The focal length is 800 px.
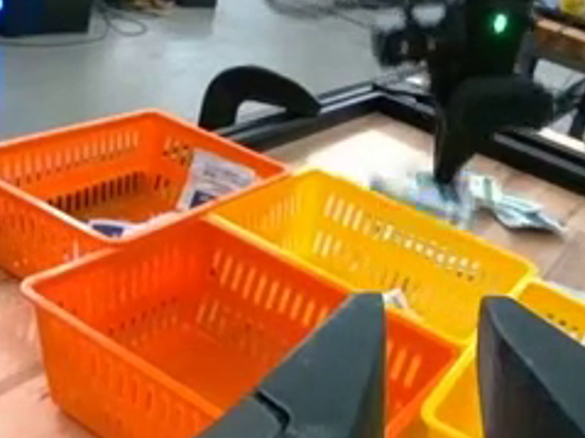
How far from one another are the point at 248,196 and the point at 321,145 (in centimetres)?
25.0

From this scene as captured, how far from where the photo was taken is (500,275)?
442mm

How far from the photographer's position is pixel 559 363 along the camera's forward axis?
81 mm

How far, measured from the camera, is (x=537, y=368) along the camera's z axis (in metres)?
0.080

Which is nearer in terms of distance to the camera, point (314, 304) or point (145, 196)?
point (314, 304)

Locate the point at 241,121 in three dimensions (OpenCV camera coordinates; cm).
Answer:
(-4.3, -8.4, 68.9)

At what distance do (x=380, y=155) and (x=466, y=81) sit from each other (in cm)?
16.6

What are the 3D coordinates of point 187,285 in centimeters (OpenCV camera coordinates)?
(-5.2, 3.3, 40.9)

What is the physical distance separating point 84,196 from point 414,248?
0.199 meters

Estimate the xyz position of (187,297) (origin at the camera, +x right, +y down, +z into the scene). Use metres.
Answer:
(-0.052, 0.040, 0.410)

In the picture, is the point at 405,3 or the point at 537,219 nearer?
the point at 405,3

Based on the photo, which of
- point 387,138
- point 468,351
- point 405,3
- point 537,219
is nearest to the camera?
point 468,351

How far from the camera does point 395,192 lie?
62.3 cm

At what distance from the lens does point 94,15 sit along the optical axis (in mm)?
3423

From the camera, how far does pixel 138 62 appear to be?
3.033 m

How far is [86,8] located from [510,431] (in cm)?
331.9

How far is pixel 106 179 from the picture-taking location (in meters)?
0.499

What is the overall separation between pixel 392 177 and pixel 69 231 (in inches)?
13.25

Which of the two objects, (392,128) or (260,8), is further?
(260,8)

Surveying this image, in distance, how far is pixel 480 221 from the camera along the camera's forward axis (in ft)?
2.009

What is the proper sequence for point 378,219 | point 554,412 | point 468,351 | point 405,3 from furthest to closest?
point 405,3
point 378,219
point 468,351
point 554,412

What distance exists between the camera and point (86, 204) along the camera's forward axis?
487mm

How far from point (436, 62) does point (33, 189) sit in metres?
0.289
